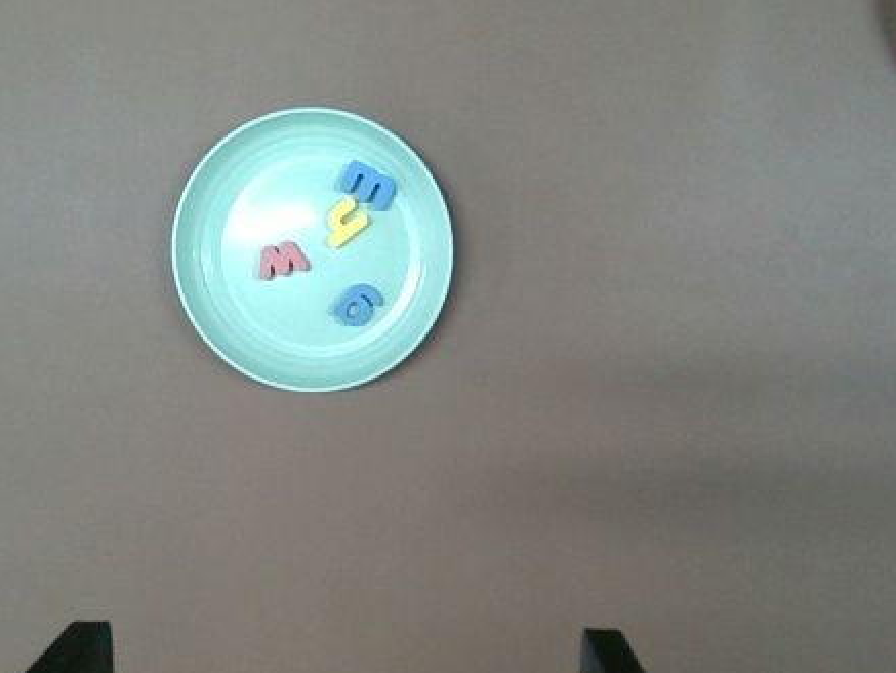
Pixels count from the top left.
left or right to line up w/ the round mint green plate @ column 261, row 275?
=> Easy: left.
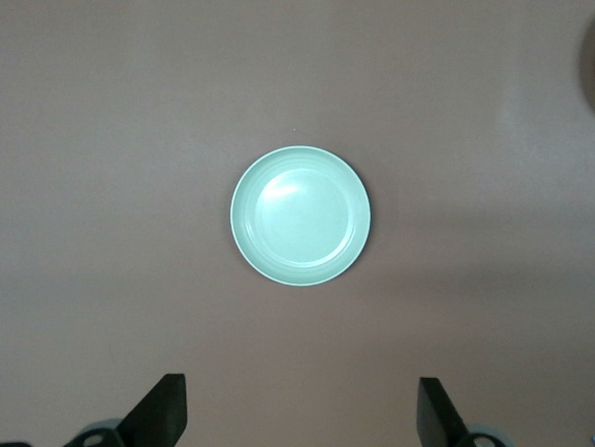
left or right to line up w/ the plate @ column 301, row 205?
=> Easy: left.
